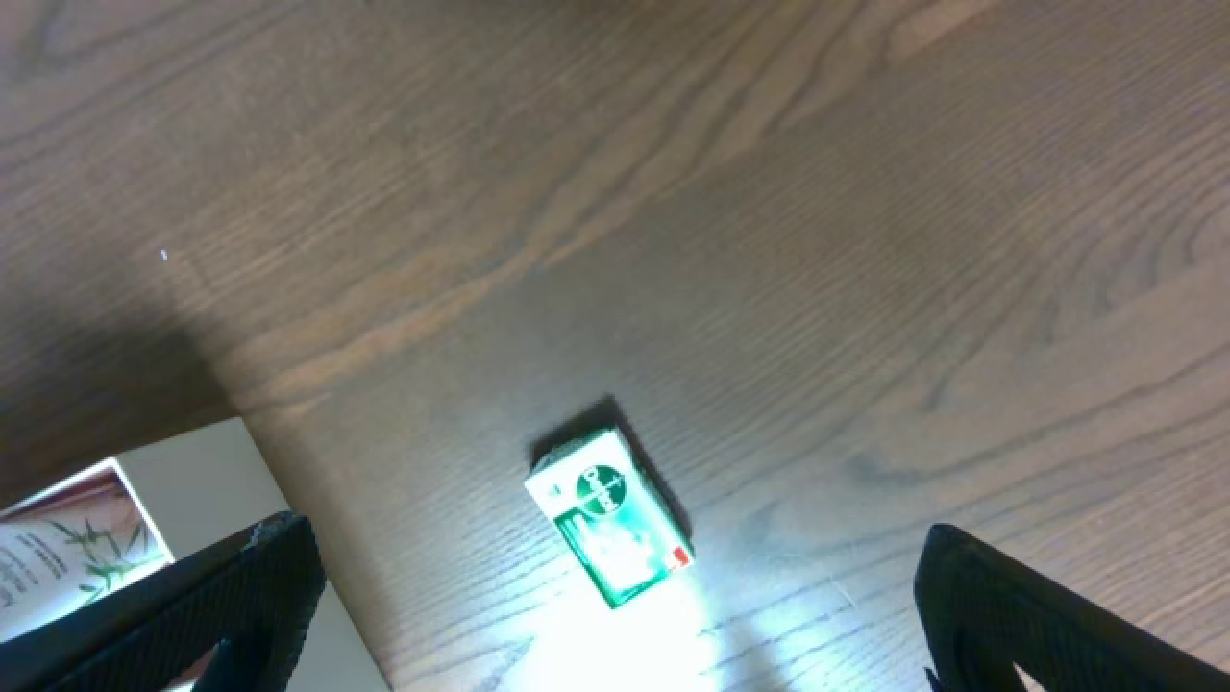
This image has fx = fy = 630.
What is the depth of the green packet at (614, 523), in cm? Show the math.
Actual size ≈ 8.8 cm
Endpoints: (564, 445), (653, 584)
Apparent size = √((653 - 564)² + (584 - 445)²) = 165 px
Distance = focal length · actual size / apparent size = 630 · 8.8 / 165 = 33.6 cm
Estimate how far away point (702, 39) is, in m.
0.337
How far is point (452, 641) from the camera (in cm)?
36.5
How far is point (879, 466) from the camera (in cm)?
35.4
